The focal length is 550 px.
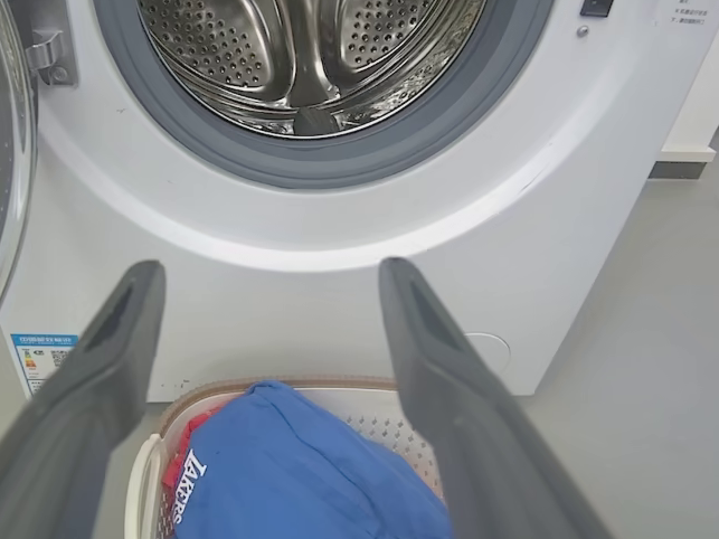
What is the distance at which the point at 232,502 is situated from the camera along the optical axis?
454mm

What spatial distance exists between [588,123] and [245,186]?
298mm

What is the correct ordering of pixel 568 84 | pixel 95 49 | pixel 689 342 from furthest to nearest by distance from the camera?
pixel 689 342 → pixel 568 84 → pixel 95 49

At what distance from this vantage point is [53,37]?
0.369 m

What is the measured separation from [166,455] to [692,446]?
2.115 feet

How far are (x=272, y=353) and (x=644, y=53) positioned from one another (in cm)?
43.9

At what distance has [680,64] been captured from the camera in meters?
0.459

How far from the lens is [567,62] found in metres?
0.463

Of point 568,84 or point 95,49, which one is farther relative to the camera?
point 568,84

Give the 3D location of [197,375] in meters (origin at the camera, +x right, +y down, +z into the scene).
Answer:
(-0.183, 0.119, 0.602)

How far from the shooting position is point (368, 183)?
50.6 cm

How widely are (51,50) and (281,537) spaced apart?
42.1 centimetres

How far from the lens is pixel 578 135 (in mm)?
491

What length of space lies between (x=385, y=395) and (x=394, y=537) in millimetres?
125

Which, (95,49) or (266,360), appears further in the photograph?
(266,360)

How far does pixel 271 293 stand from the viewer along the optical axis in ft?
1.782

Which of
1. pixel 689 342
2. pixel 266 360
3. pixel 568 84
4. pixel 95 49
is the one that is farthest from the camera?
pixel 689 342

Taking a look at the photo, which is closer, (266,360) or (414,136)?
(414,136)

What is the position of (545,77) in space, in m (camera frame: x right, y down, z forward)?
(0.151, -0.159, 0.470)

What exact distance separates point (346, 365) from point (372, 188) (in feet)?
0.728

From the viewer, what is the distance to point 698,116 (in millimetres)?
1251

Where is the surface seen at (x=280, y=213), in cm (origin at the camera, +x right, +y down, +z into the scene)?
(-7.5, -5.2, 50.5)

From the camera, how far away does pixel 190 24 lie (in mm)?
724
